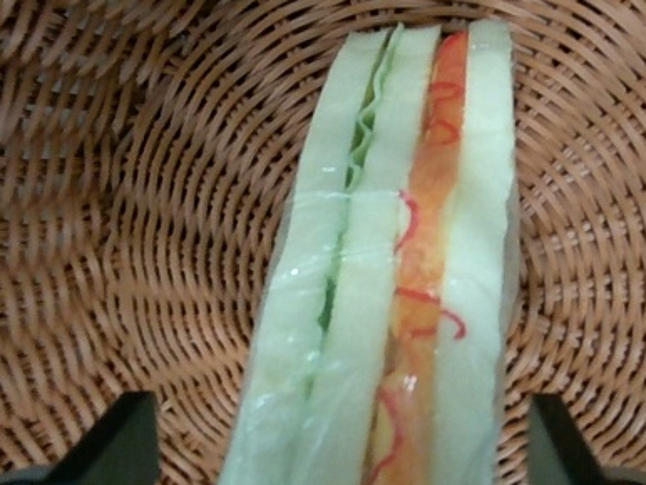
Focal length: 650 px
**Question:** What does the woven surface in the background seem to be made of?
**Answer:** It seems to be made of wicker or a similar woven material.

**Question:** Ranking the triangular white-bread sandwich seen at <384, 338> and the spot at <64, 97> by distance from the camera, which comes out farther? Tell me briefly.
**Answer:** Probably the spot at <64, 97>.

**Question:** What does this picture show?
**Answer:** It shows a layered sandwich in clear wrapping resting on brown wickerwork, with the dark tips of a gripper on either side.

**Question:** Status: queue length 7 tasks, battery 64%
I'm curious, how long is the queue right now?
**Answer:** The queue length is 7 tasks.

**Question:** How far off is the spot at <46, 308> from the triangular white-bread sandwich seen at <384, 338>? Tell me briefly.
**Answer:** Roughly 0.143 m.

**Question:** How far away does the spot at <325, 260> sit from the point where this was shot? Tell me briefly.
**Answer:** It's roughly 0.138 m from the lens.

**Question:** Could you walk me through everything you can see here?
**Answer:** A wrapped sandwich with pale bread lies on a brown woven surface that looks like a basket. Its layers show a thin green filling and a thicker orange one with red squiggles. Two dark gripper tips poke in at the bottom left and bottom right.

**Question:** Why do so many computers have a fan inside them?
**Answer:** The fan moves air through the computer to keep its parts from overheating.

